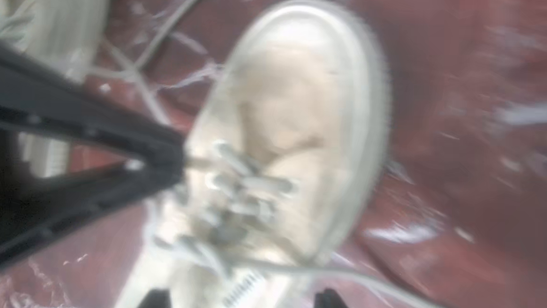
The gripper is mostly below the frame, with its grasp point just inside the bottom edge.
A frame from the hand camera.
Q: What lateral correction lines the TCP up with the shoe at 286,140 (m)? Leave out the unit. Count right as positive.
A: 0.024
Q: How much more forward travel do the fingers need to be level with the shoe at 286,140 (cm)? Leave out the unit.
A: 8.8
